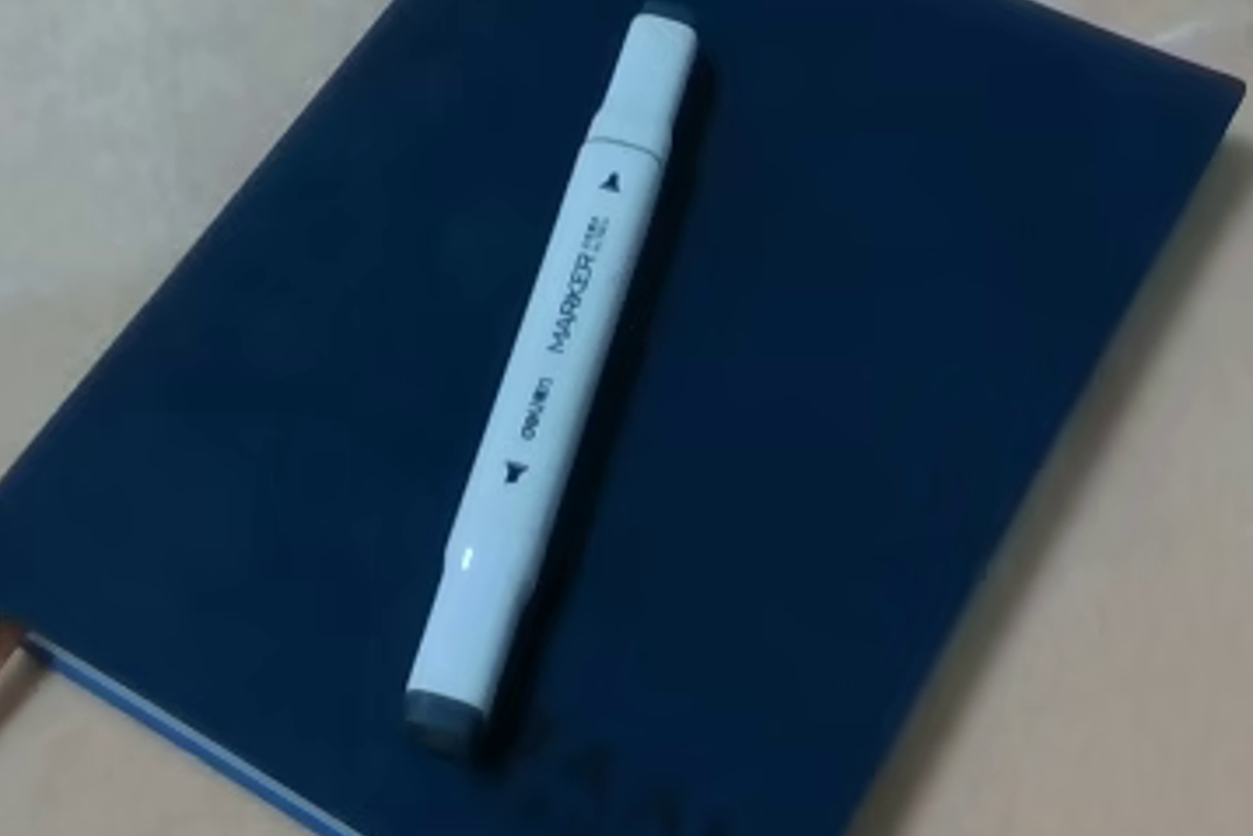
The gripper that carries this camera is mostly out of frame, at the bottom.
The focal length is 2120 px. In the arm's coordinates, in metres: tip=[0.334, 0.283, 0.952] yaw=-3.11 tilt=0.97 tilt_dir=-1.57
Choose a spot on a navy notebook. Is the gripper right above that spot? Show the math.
Navy notebook: at (929, 176)
Where the gripper would land: below the image
Gap right in the image ~ 0.096 m
Gap up in the image ~ 0.191 m
Image right, in the arm's axes = (cos(yaw), sin(yaw)) = (cos(-3.11), sin(-3.11)) = (-1.000, -0.032)
Image up, in the arm's axes = (-sin(yaw), cos(yaw)) = (0.032, -1.000)
Move = gap right * image right + gap up * image up = 0.096 * (-1.000, -0.032) + 0.191 * (0.032, -1.000) = (-0.090, -0.194) m
New position = tip + move = (0.334, 0.283) + (-0.090, -0.194) = (0.244, 0.089) m
Length of the move = sqrt((-0.090)**2 + (-0.194)**2) = 0.214 m
Lined up (within 0.02 m)? 0.214 >= 0.02, so no
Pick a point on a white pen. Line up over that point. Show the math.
White pen: at (509, 508)
Where the gripper would land: below the image
Gap right in the image ~ 0.016 m
Gap up in the image ~ 0.118 m
Image right, in the arm's axes = (cos(yaw), sin(yaw)) = (cos(-3.11), sin(-3.11)) = (-1.000, -0.032)
Image up, in the arm's axes = (-sin(yaw), cos(yaw)) = (0.032, -1.000)
Move = gap right * image right + gap up * image up = 0.016 * (-1.000, -0.032) + 0.118 * (0.032, -1.000) = (-0.012, -0.119) m
New position = tip + move = (0.334, 0.283) + (-0.012, -0.119) = (0.322, 0.164) m
Length of the move = sqrt((-0.012)**2 + (-0.119)**2) = 0.120 m
Lined up already (within 0.02 m)? 0.120 >= 0.02, so no
